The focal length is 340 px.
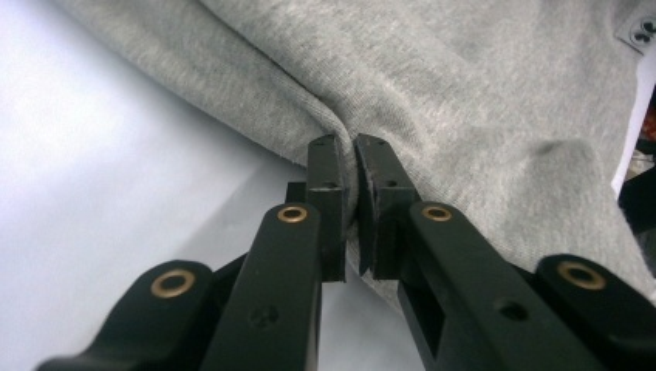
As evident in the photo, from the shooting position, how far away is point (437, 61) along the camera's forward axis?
0.16m

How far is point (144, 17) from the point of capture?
0.11 metres

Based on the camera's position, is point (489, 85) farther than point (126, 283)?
Yes

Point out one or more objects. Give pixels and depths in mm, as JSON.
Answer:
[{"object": "grey garment", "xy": [480, 99], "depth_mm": 161}]

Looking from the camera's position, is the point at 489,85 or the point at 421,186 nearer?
the point at 421,186

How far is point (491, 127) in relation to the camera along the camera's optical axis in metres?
0.16

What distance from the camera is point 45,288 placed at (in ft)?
0.33

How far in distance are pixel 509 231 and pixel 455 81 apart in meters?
0.07

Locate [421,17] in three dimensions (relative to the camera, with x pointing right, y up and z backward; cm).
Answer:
(4.8, 8.6, -17.1)

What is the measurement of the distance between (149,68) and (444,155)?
0.380ft

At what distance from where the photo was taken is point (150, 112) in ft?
0.41

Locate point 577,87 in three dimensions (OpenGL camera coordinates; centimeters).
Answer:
(13.9, 5.5, -18.6)

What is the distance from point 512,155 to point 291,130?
10.5 cm

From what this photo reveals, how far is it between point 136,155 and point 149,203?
0.060 feet

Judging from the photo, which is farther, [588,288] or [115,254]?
[115,254]

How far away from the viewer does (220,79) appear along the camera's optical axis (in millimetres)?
114

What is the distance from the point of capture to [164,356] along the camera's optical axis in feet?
0.16

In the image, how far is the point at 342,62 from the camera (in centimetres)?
11.7
